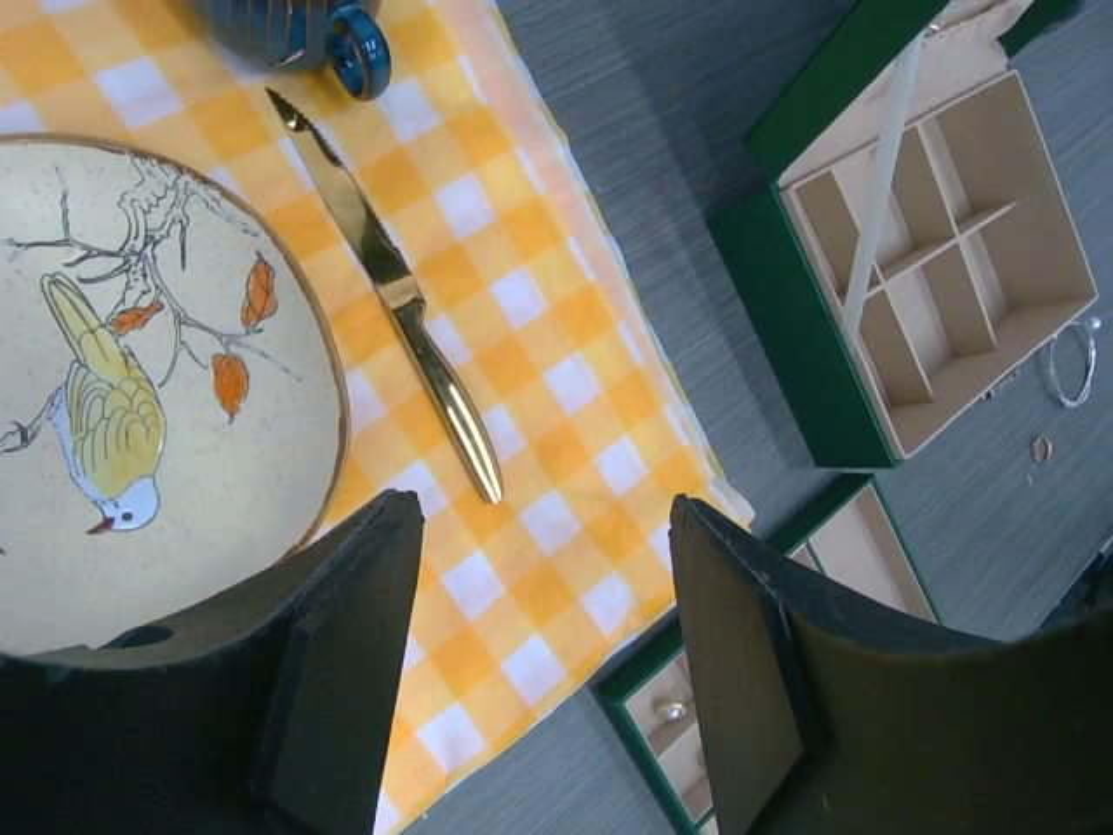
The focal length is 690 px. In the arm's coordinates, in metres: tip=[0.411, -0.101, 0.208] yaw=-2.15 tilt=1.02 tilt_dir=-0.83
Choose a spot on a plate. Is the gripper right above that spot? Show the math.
Plate: pixel (176, 407)
Spot straight below the gripper: (397, 494)
Gap right in the picture ≈ -0.091 m
Gap up in the picture ≈ 0.036 m
Picture right, in the arm's axes = (cos(yaw), sin(yaw)) = (cos(-2.15), sin(-2.15)) = (-0.547, -0.837)
Picture up, in the arm's axes = (-sin(yaw), cos(yaw)) = (0.837, -0.547)
Move = gap right × picture right + gap up × picture up = -0.091 × (-0.547, -0.837) + 0.036 × (0.837, -0.547) = (0.080, 0.056) m
Target = tip + move = (0.411, -0.101) + (0.080, 0.056) = (0.491, -0.045) m
Length of the move = √(0.080² + 0.056²) = 0.098 m
Lined up (within 0.02 m)? 0.098 ≥ 0.02, so no
